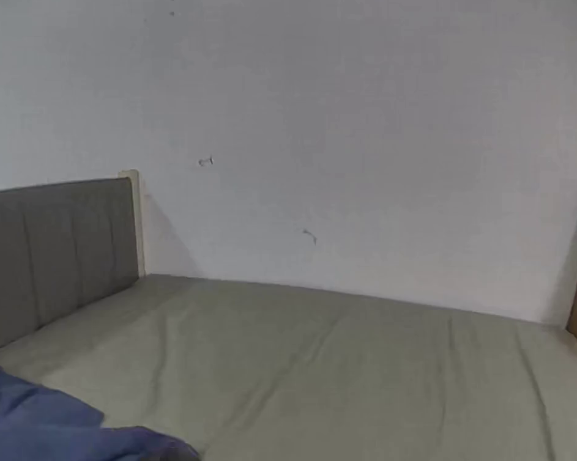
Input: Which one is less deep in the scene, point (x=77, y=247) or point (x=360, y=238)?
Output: Pretty sure it's point (x=77, y=247).
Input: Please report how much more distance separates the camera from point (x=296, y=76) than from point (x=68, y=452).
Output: Looks like 0.723 metres.
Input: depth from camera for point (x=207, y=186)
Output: Estimated at 1.099 metres.
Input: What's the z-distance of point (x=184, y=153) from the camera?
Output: Point (x=184, y=153) sits about 1.095 metres away.
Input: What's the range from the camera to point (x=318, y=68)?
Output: Point (x=318, y=68) sits about 0.989 metres away.
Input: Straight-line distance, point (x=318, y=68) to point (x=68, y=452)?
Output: Roughly 1.074 metres in a straight line.
